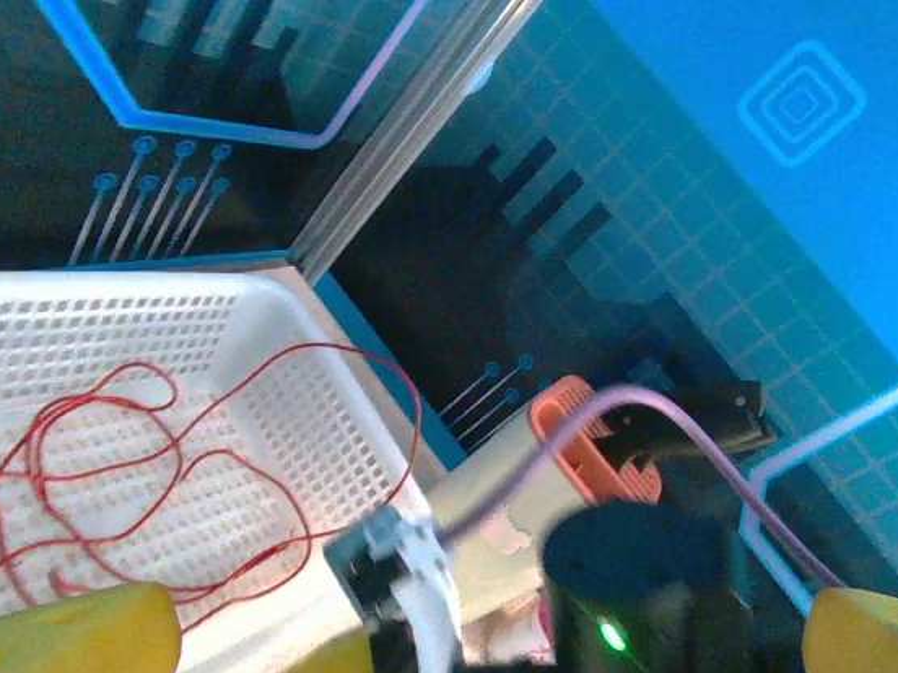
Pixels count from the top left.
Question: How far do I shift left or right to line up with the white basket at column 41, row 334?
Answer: 288 millimeters left.

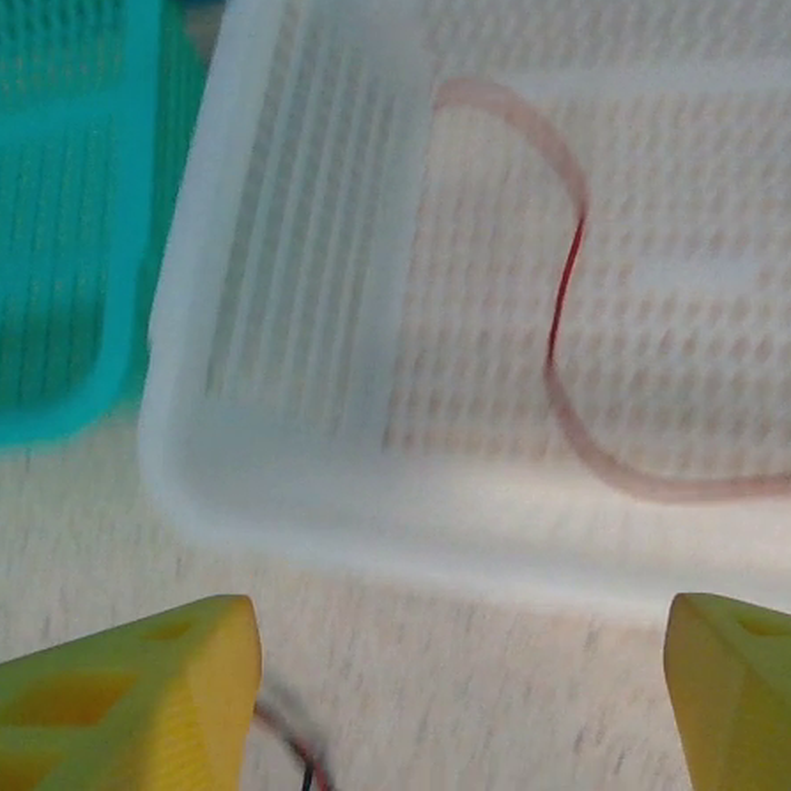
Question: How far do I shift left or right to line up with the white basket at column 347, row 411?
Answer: 47 millimeters left.

